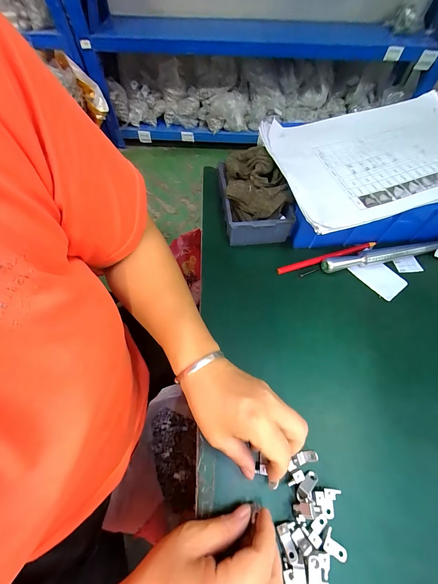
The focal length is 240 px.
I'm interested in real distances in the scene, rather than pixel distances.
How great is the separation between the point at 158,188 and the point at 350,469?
1.757 meters

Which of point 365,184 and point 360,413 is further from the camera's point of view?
point 365,184

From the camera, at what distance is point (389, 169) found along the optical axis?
0.325 m

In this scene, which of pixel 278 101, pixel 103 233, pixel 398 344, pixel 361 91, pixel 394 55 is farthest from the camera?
pixel 278 101

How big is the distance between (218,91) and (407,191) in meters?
2.200

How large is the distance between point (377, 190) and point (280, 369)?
0.258 meters

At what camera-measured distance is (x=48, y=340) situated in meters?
0.152

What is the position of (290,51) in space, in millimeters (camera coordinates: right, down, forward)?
(451, -1531, 1548)

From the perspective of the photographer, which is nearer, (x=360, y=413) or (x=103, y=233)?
(x=103, y=233)

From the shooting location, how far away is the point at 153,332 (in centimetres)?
27.0

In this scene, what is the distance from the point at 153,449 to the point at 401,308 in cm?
68.8

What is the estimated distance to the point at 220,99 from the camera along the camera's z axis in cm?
178.5

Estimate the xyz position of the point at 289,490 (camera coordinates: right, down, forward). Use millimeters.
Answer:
(69, 194, 237)

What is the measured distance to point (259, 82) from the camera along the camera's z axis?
77.85 inches

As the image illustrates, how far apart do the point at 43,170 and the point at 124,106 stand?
233.3cm

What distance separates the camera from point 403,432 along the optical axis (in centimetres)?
26.1

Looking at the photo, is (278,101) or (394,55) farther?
(278,101)

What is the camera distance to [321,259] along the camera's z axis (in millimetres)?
364

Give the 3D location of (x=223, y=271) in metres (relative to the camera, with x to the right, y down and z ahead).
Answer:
(0.007, -0.031, 0.370)

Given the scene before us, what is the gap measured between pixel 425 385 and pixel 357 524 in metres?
0.166

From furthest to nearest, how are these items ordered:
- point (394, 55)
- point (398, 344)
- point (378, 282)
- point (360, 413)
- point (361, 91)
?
point (361, 91)
point (394, 55)
point (378, 282)
point (398, 344)
point (360, 413)

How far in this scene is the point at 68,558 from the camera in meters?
0.271

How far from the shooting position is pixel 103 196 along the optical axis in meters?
0.190
